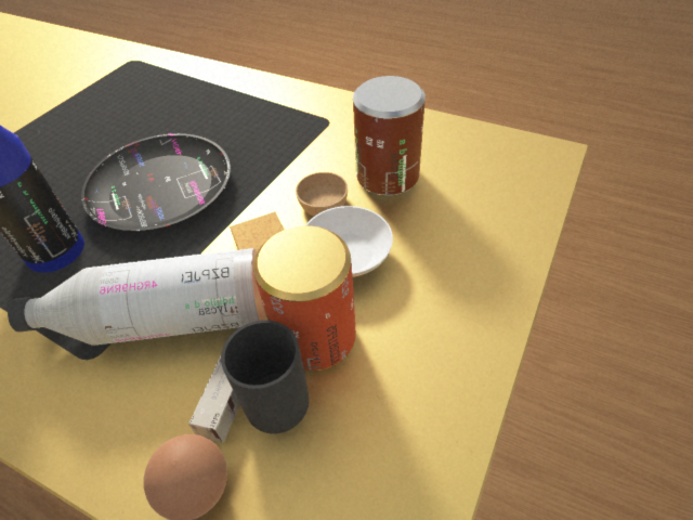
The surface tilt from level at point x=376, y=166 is 90°.
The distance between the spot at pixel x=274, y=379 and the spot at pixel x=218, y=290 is 0.089 m.
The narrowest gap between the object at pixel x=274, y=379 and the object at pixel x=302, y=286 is 0.005 m.
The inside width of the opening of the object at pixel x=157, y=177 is 0.163 m.
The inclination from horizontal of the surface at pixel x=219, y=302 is 55°.
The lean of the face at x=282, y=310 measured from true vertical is 0°.
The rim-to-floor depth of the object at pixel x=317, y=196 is 0.016 m.
